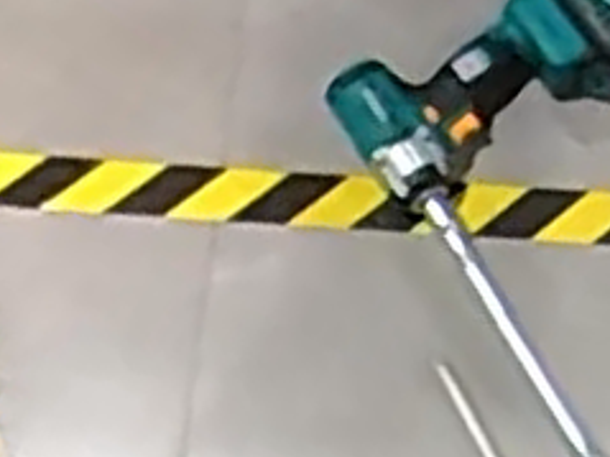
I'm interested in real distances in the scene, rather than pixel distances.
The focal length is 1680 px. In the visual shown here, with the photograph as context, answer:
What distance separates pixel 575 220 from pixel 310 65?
0.936 feet

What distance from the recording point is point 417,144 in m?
1.319

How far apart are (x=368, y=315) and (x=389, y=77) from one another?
0.192 metres

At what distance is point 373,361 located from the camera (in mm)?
1316

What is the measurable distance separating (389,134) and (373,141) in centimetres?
1.5

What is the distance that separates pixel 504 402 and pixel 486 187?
7.02 inches

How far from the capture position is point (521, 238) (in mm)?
1339

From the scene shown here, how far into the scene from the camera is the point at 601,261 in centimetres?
132.9

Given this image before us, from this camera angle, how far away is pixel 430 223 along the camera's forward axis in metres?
1.340

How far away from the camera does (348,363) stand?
131.8cm

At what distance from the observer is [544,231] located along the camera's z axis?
1.339 m

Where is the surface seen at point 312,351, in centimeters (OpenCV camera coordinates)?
(0.6, 9.6, 132.8)

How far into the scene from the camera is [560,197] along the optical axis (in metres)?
1.349

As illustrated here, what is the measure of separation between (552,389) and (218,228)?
30.0cm

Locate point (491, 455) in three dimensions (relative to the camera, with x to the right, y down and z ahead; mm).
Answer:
(140, 172, 1265)

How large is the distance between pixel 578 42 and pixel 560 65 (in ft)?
0.081

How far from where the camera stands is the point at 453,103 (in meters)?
1.366

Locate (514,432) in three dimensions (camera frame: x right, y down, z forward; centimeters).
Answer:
(15.9, 15.6, 127.3)
